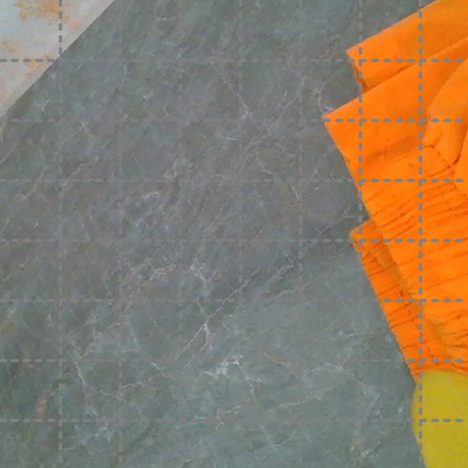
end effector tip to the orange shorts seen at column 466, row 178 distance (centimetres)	16.8
